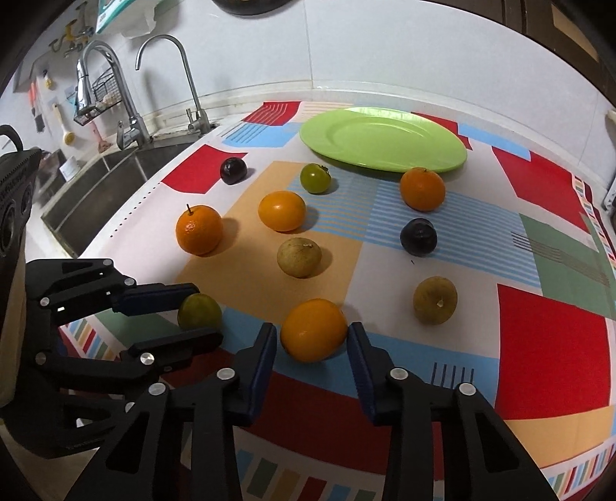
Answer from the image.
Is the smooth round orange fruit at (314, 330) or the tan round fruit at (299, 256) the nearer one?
the smooth round orange fruit
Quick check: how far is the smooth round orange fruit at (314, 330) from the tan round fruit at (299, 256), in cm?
approximately 5.0 centimeters
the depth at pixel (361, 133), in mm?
approximately 285 millimeters
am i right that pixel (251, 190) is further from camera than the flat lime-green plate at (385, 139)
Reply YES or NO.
NO
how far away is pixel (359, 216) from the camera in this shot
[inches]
approximately 7.5 inches
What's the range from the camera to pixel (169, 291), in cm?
approximately 12.6 centimeters
